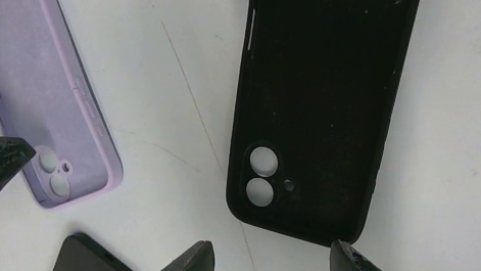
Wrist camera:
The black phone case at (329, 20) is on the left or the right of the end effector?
Right!
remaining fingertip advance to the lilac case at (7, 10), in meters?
Approx. 0.178 m.
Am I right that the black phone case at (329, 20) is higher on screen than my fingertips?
Yes.
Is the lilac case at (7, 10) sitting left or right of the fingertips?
The answer is left.
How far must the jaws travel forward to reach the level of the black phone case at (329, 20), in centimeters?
9.8 cm in the pointing direction.
